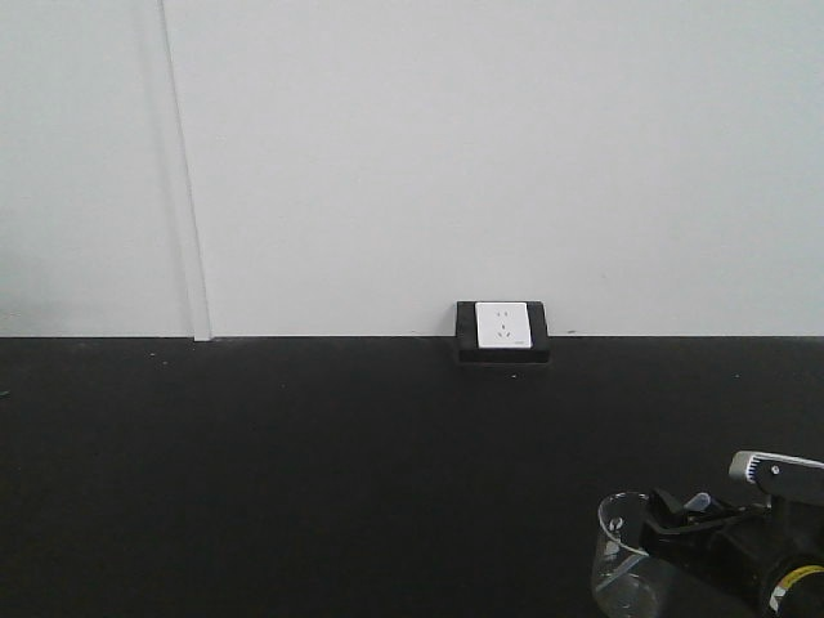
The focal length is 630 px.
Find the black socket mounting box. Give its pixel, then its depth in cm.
(486, 331), 102.6 cm
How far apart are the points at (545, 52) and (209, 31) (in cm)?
48.3
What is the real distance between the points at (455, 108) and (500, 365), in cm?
40.1
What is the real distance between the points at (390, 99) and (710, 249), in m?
0.577
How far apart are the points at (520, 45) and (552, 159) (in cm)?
17.2
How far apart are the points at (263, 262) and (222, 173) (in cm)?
15.4
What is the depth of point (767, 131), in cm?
96.6
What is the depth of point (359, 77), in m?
0.924
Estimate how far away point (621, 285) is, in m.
1.075
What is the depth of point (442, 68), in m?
0.922
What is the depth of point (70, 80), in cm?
92.6
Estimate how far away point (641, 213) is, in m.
1.023
